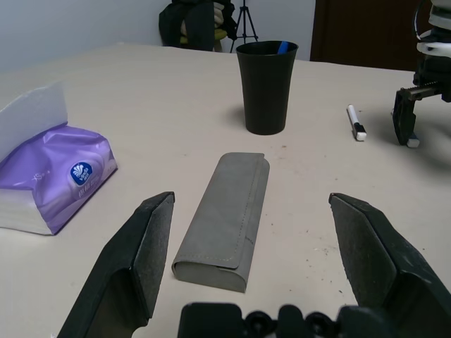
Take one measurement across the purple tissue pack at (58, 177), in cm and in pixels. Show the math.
True span ≈ 15.1 cm
Edge pixels: (58, 83), (58, 231)
Apparent span = 231 − 83 = 148 px
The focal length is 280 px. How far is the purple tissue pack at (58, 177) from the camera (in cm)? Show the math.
Depth = focal length × true span ÷ apparent span = 280 × 15.1 ÷ 148 = 28.6 cm
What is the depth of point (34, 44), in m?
1.26
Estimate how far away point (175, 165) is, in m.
0.35
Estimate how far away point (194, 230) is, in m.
0.22
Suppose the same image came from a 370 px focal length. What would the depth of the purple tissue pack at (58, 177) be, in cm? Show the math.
Depth = focal length × true span ÷ apparent span = 370 × 15.1 ÷ 148 = 37.8 cm
